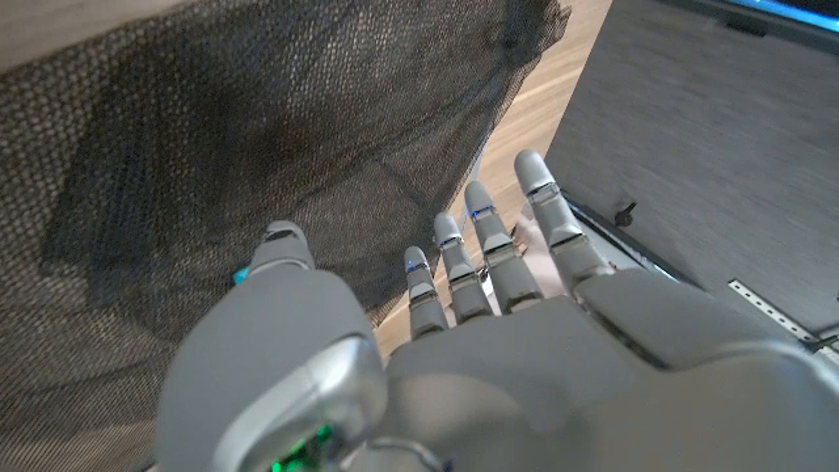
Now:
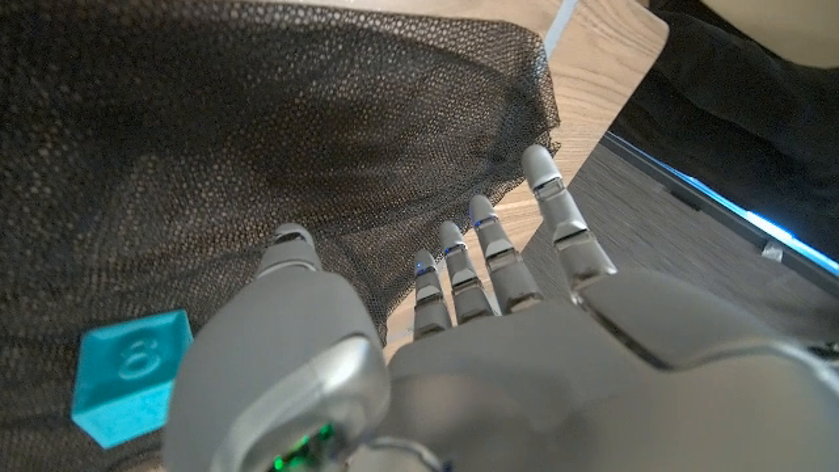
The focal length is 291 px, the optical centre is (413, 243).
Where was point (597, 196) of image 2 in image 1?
[633, 60]
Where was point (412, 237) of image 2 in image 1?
[445, 148]
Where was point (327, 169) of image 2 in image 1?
[363, 101]
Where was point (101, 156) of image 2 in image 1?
[216, 134]
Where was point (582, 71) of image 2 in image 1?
out of view
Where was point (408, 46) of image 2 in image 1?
out of view
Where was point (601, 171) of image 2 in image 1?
[634, 27]
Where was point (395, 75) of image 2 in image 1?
out of view
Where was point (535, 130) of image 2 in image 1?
[542, 1]
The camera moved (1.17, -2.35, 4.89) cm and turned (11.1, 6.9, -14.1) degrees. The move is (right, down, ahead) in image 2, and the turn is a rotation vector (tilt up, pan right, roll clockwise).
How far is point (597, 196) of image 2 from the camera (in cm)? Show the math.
Same point in image 1: (633, 60)
Lens distortion: small, but non-square pixels can throw off triangulation
Depth by eye ≈ 156.7 cm
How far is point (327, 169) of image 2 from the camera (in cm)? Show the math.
Same point in image 1: (363, 101)
Lens distortion: small, but non-square pixels can throw off triangulation
Depth by eye ≈ 21.0 cm
